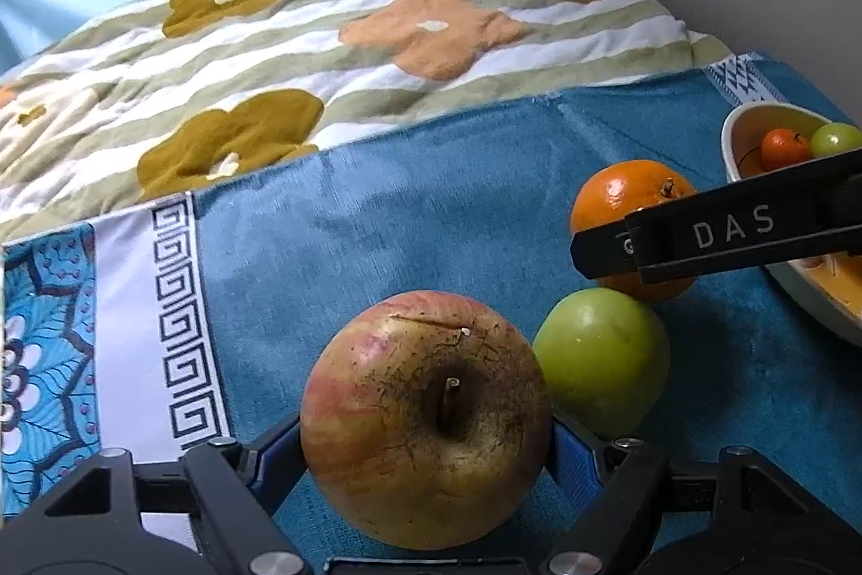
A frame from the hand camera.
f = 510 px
Q: If this photo were flipped horizontally, left to right, would the smooth green apple located at (603,344) be on the right or left side of the large red-yellow speckled apple located at (425,411)?
A. right
B. left
A: B
Q: If the robot turned its wrist camera as little as possible so that the smooth green apple located at (603,344) just slipped out of view, would it turn left or right?
A. left
B. right
A: A
